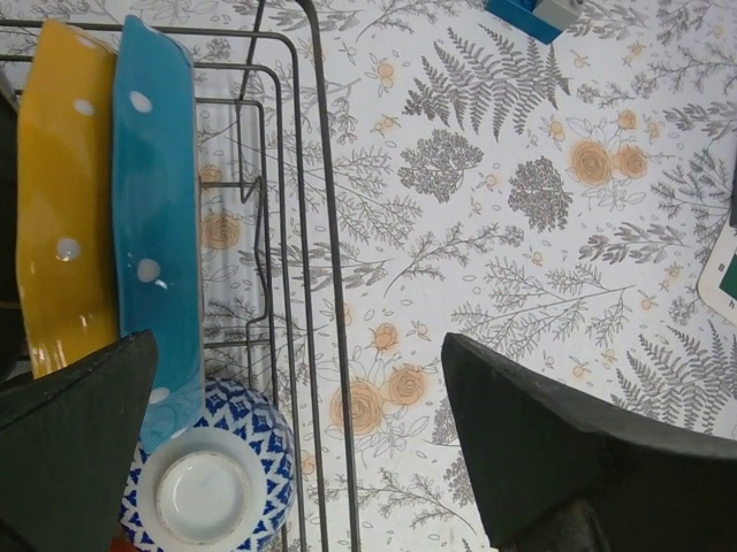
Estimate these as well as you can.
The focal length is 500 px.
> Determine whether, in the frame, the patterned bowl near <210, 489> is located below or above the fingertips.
below
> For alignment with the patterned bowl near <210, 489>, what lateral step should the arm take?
left by 4.6 cm
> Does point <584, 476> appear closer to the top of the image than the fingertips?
no
